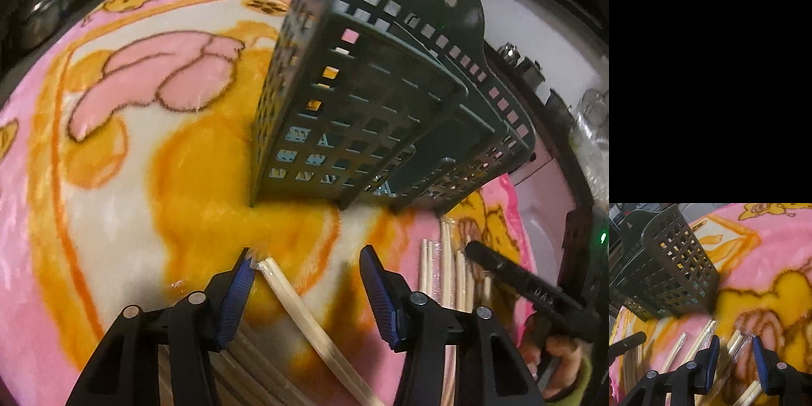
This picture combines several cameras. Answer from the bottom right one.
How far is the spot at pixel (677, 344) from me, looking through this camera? 6.3 inches
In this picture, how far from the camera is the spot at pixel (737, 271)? 6.9 inches
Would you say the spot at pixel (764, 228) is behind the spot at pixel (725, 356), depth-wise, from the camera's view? yes
